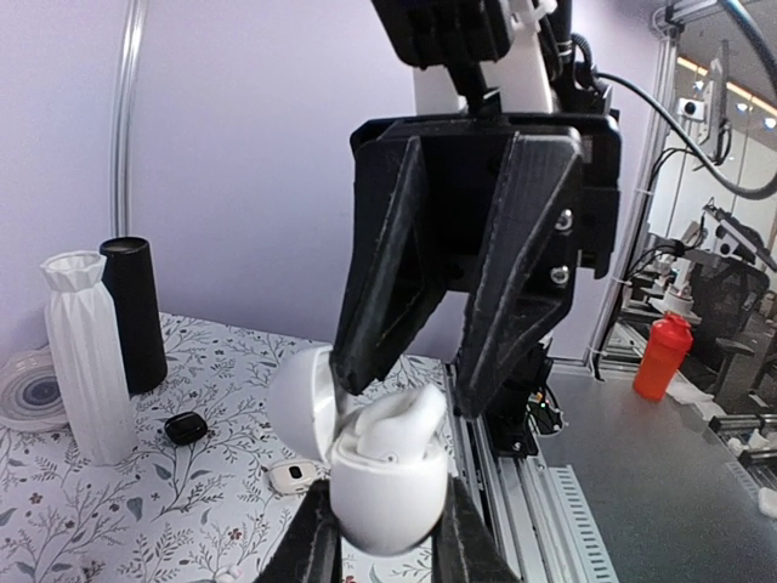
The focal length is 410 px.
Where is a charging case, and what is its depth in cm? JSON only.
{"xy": [383, 504], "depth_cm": 6.7}
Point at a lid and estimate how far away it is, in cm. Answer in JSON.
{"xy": [298, 401], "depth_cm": 7.6}
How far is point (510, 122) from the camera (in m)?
0.131
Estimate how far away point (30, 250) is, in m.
0.507
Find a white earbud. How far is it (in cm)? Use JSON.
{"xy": [395, 425], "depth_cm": 7.4}
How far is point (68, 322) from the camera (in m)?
0.315
